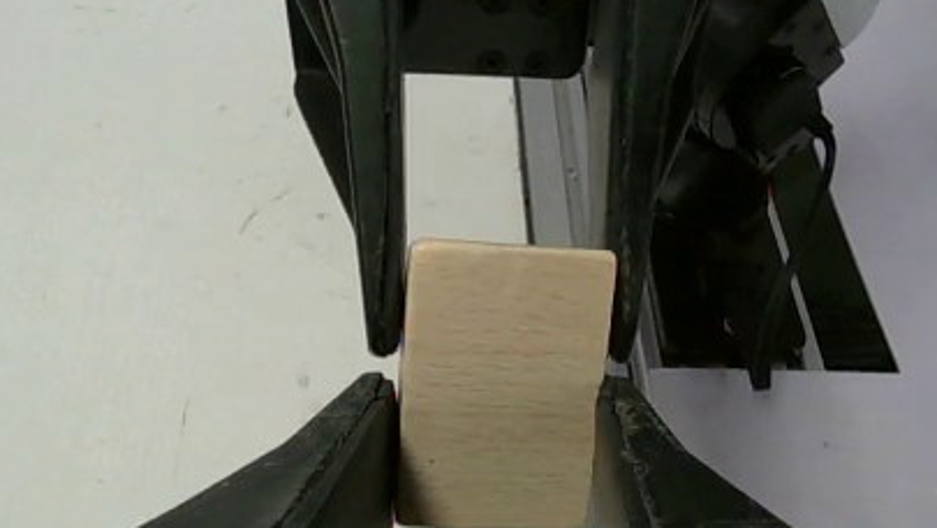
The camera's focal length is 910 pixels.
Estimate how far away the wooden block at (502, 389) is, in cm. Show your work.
Real size ≈ 4.4 cm
Edges: (494, 527), (512, 245)
Size in the image = √((512 − 494)² + (527 − 245)²) = 283 px
Distance from the camera = focal length × real size / size in the image = 910 × 4.4 / 283 = 14.1 cm
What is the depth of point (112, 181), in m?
0.472
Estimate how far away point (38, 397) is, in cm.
39.2
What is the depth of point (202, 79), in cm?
52.7
